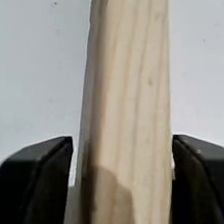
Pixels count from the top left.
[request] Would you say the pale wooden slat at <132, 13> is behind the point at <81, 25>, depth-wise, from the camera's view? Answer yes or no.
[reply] no
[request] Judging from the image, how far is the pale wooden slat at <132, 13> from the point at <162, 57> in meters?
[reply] 0.018 meters
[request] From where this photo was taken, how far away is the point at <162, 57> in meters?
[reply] 0.100 meters
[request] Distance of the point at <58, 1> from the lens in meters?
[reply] 0.135 meters
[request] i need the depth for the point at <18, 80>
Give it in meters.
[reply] 0.119 meters
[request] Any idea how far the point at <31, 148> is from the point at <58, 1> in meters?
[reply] 0.074 meters
